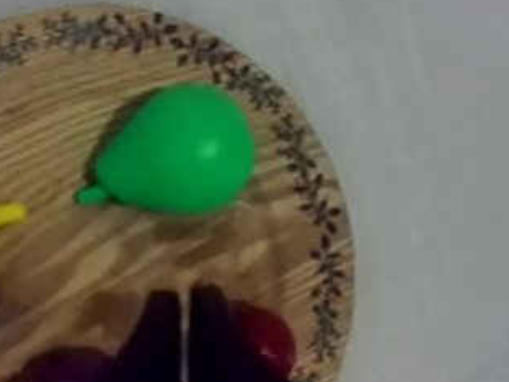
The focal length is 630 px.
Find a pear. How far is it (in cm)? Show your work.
Location: (178, 160)
Edges: (111, 140), (254, 156)
Size in the image = sqrt((254 - 111)**2 + (156 - 140)**2) = 144 px
Real size ~ 7.8 cm
Distance from the camera = focal length * real size / size in the image = 630 * 7.8 / 144 = 34.1 cm
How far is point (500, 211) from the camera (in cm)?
47.3
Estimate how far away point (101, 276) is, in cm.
36.5
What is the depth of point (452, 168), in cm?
45.9
